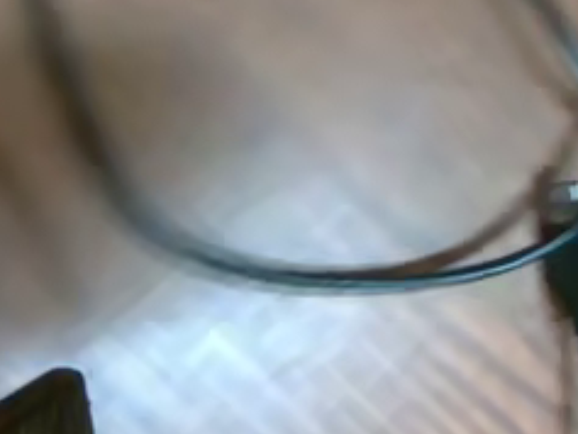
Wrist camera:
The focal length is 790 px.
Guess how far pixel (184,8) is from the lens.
19.4 cm or so.
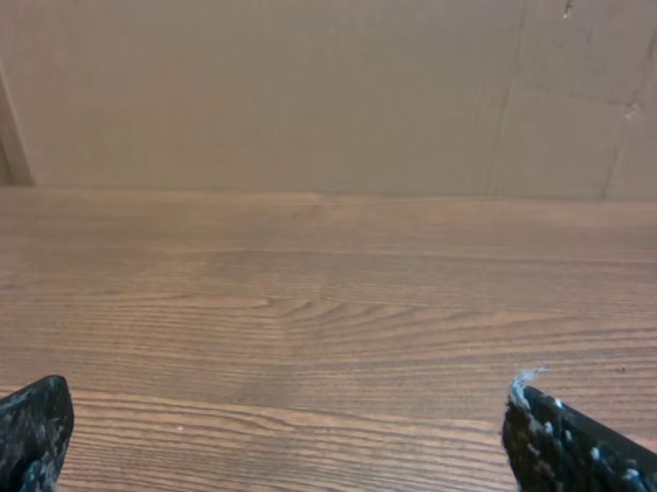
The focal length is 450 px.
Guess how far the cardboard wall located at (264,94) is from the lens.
57.1 cm or so.
